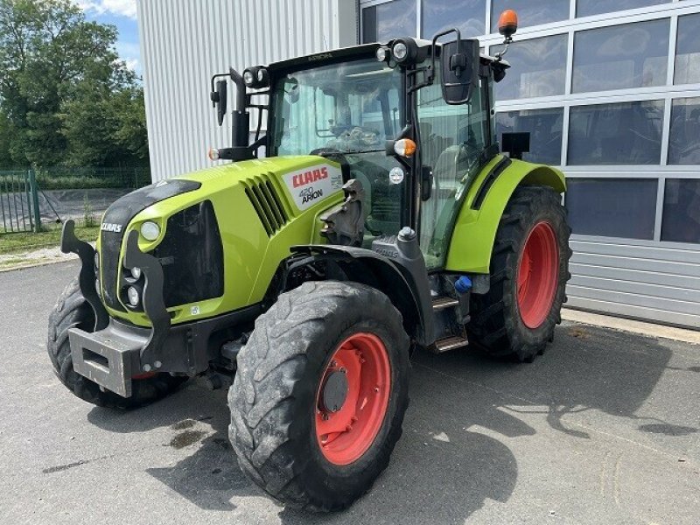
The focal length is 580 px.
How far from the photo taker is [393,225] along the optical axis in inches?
148

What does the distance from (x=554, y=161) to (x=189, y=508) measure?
5253 millimetres

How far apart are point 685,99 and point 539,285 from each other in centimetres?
235

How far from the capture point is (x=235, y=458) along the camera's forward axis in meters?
3.27

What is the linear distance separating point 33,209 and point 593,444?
13.8 meters

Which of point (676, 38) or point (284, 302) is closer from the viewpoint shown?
point (284, 302)

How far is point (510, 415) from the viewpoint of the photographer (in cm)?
378

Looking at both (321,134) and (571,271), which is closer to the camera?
(321,134)

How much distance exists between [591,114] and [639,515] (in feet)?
14.7

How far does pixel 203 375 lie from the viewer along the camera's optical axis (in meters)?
3.26

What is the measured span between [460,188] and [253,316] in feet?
6.18

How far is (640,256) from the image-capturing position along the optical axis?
228 inches

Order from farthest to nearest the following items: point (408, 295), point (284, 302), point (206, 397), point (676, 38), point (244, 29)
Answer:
point (244, 29), point (676, 38), point (206, 397), point (408, 295), point (284, 302)

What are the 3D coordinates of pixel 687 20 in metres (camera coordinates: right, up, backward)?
(3.14, 2.25, -5.39)

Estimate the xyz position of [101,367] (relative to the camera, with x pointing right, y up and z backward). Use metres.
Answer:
(-1.26, -0.53, -2.94)

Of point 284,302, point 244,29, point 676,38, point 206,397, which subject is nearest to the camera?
point 284,302

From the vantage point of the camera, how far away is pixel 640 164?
5773 mm

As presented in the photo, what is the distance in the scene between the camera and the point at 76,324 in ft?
11.3

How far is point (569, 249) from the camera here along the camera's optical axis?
5062 millimetres

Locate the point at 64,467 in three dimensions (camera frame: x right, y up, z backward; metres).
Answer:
(-1.60, -1.15, -3.24)

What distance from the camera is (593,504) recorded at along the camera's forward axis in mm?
2816

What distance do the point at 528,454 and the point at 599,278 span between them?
133 inches

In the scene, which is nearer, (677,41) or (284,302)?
(284,302)
